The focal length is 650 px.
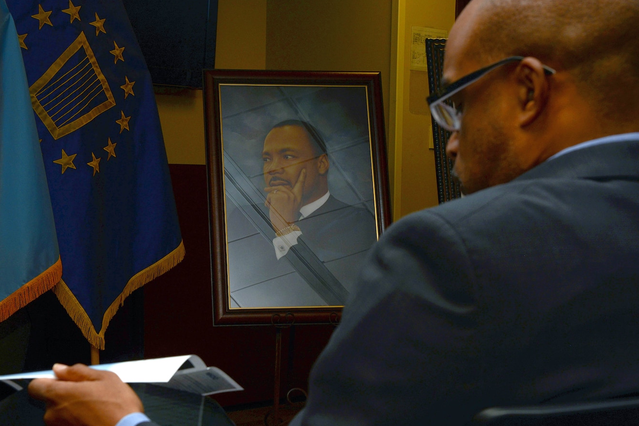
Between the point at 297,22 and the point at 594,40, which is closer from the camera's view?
the point at 594,40

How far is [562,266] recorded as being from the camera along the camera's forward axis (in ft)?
1.82

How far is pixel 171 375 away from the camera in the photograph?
2.69 feet

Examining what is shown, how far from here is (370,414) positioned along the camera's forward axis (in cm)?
54

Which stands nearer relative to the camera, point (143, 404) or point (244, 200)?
point (143, 404)

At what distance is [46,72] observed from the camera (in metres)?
2.12

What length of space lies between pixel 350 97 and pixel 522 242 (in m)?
1.96

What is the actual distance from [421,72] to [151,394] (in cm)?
245

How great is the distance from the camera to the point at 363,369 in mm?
550

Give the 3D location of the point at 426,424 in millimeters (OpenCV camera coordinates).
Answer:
(88, 174, 540)

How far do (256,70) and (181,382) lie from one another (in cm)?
165

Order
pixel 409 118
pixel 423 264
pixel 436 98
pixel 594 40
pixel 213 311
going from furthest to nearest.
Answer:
pixel 409 118 > pixel 213 311 > pixel 436 98 > pixel 594 40 > pixel 423 264

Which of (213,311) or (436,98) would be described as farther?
(213,311)

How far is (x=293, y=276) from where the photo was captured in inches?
87.9

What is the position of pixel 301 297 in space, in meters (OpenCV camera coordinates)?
(-0.06, 0.29, 2.22)

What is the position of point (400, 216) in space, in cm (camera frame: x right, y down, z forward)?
(37, 1, 301)

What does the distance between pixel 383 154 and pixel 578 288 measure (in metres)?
1.90

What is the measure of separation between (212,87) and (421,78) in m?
1.14

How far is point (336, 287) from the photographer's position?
2.26 meters

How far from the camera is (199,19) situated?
312 centimetres

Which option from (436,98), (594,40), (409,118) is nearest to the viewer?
(594,40)

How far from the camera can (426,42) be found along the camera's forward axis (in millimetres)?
2170

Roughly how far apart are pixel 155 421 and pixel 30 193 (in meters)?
1.39
